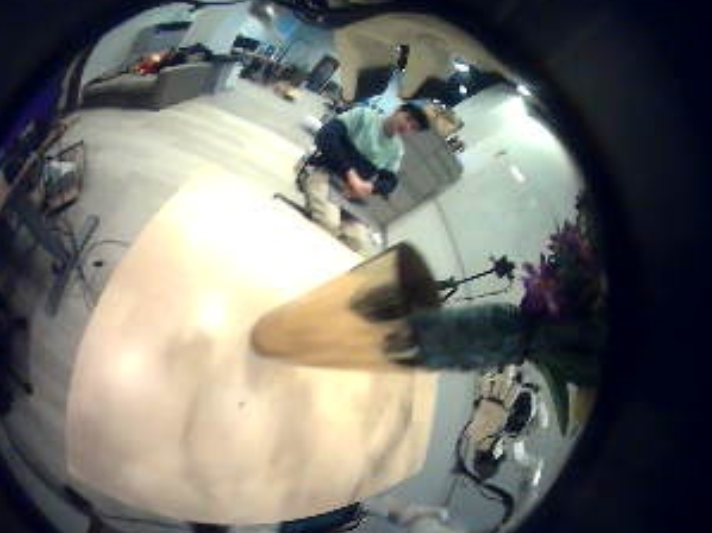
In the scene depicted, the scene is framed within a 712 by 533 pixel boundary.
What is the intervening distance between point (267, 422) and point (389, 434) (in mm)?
435

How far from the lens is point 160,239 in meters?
0.185

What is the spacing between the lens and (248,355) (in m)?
0.236

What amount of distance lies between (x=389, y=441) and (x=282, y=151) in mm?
2498

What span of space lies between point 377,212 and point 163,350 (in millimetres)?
2532

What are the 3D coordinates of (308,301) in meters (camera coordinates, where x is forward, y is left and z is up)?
(0.180, 0.048, -0.036)

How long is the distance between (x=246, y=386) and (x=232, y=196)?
0.410 meters

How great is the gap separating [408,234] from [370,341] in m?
2.198

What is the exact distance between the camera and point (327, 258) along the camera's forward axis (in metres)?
0.486

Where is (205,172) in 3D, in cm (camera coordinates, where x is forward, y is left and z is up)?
(30.6, 32.5, 25.2)

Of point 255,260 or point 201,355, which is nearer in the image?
point 201,355

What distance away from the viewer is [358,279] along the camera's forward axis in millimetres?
146

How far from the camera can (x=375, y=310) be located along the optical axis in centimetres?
12.3

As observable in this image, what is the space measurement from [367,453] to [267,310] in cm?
49.0

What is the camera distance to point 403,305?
4.47 inches

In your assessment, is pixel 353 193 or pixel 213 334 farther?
pixel 353 193

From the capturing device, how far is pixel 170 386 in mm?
118

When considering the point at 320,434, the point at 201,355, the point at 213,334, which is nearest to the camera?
the point at 201,355

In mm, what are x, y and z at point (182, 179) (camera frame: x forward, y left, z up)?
(807, 1114, 711)

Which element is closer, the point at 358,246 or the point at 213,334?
the point at 213,334

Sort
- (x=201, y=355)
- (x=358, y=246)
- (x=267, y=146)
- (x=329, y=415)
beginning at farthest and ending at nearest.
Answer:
1. (x=267, y=146)
2. (x=358, y=246)
3. (x=329, y=415)
4. (x=201, y=355)

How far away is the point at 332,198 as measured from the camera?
36.95 inches

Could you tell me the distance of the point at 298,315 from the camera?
0.177 metres
